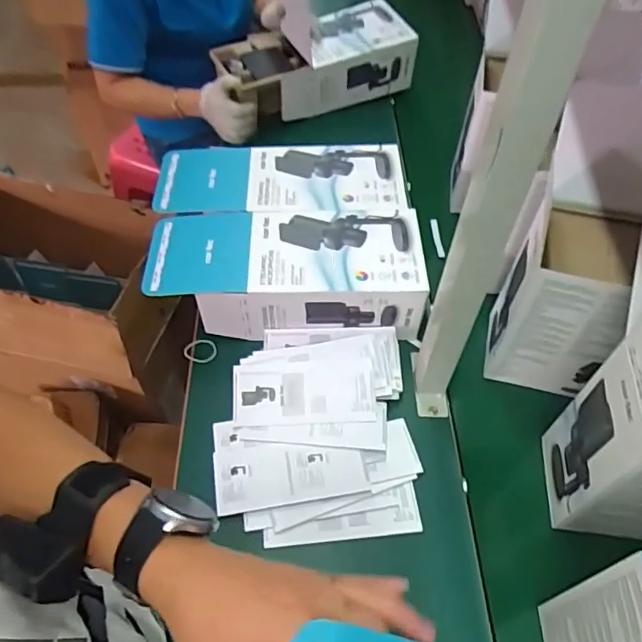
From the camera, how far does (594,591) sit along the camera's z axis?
465 millimetres

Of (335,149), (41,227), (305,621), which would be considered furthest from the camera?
(41,227)

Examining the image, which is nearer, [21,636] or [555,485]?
[21,636]

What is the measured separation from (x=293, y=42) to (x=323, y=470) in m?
0.862

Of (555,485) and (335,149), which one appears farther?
(335,149)

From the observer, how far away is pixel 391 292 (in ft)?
2.294

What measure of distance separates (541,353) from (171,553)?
0.533 m

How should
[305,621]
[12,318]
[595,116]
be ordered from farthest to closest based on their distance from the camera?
[12,318], [595,116], [305,621]

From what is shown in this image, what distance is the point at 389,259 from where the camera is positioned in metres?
0.727

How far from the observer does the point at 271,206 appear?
794mm

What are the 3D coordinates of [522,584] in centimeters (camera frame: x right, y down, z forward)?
(28.0, 36.6, 75.4)

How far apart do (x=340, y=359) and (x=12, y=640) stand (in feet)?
1.569

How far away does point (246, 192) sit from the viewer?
80.6 centimetres

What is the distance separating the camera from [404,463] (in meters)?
0.678

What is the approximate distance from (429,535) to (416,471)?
7.7cm

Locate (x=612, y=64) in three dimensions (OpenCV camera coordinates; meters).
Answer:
(0.423, -0.371, 0.789)

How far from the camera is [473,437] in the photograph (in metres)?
0.879

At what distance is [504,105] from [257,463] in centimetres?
46.6

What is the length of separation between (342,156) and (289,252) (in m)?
0.227

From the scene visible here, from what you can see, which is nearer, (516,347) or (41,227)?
(516,347)

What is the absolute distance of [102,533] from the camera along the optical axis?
0.346 m

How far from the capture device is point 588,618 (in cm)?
47.0

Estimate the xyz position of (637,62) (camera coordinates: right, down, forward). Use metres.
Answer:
(0.457, -0.373, 0.786)
